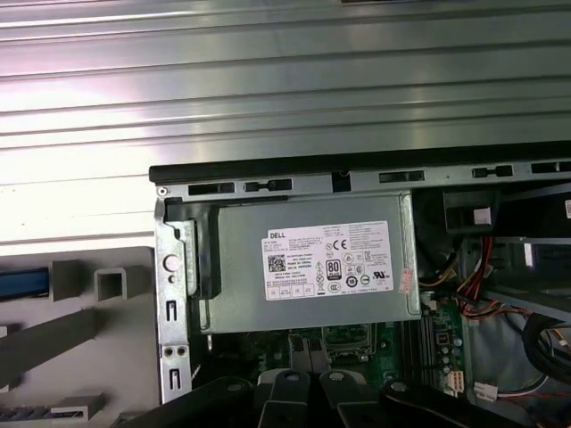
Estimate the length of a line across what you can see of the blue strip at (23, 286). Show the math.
Actual size: about 2.4 cm
Edges: (22, 270), (25, 297)
Size in pixels = sqrt((25 - 22)^2 + (297 - 270)^2) = 27 px
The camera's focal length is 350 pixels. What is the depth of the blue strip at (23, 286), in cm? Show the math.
Depth = focal length * actual size / size in pixels = 350 * 2.4 / 27 = 31.1 cm
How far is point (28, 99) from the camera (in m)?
0.381
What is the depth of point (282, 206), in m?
0.215
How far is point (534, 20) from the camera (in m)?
0.388
